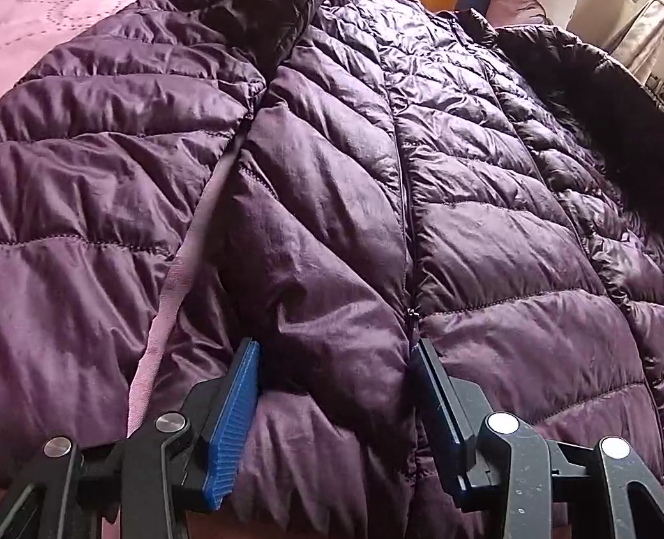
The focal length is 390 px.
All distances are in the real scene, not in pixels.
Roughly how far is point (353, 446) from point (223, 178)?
0.111m

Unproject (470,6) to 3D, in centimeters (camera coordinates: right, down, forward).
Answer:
(38.8, -73.6, 87.7)

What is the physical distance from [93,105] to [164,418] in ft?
0.435

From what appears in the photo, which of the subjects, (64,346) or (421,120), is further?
(421,120)

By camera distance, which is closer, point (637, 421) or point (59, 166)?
point (59, 166)

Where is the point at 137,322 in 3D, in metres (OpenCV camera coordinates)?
(-0.054, 0.015, 0.100)

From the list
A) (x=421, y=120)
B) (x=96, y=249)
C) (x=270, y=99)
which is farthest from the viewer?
(x=421, y=120)

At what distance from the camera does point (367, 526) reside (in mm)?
96

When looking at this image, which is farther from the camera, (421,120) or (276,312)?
(421,120)

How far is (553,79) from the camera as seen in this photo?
37.1 centimetres

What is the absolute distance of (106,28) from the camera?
0.178 metres

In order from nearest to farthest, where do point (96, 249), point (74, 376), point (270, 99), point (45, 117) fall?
point (74, 376)
point (96, 249)
point (45, 117)
point (270, 99)

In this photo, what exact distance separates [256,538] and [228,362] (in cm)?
5.4

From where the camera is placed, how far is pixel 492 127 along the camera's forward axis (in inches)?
9.95

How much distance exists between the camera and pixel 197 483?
62mm

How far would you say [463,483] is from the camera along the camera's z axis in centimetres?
6.6

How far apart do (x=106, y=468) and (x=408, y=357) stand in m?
0.092

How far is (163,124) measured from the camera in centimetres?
14.4

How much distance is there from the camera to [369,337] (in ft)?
0.387

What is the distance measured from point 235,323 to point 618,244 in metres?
0.248

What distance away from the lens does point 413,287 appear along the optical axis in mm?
140

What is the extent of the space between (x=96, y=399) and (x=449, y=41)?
1.429ft

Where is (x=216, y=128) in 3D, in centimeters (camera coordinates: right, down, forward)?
(-5.0, -6.0, 15.7)
